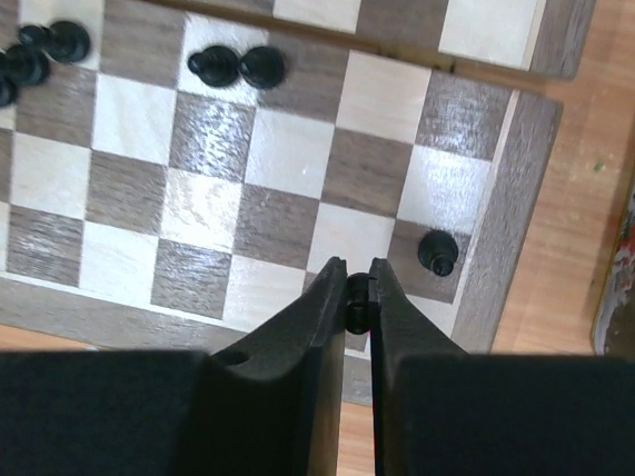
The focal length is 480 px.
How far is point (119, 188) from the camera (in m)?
0.189
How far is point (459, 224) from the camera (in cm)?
18.9
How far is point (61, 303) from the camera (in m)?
0.201
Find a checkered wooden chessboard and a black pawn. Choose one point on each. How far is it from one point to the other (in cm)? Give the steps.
Checkered wooden chessboard: at (483, 1), depth ≈ 17.0 cm
Black pawn: at (215, 62), depth ≈ 17.1 cm
Offset in the image plane ≈ 9.8 cm
Depth offset = 17.1 - 17.0 = 0.1 cm
Straight-line distance = √(offset in the image plane² + depth offset²) = √(9.8² + 0.1²) = 9.8 cm
